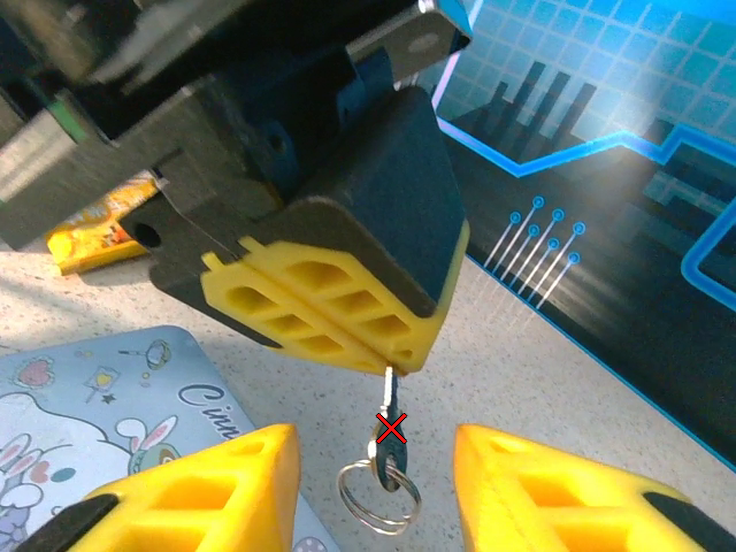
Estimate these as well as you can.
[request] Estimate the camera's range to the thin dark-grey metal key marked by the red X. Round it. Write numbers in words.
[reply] four inches
